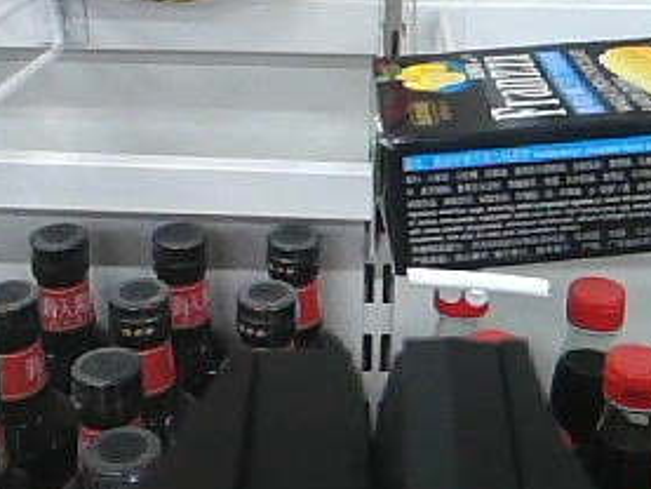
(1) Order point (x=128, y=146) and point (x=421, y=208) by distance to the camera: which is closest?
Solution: point (x=421, y=208)
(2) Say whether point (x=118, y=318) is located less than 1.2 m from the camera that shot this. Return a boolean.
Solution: true
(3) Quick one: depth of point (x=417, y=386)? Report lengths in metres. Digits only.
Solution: 0.104
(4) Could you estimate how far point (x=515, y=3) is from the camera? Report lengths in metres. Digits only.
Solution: 0.607
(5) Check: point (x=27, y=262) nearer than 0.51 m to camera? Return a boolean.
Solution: false
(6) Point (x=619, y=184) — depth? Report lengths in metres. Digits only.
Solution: 0.290
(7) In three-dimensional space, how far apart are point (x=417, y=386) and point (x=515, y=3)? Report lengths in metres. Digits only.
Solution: 0.530
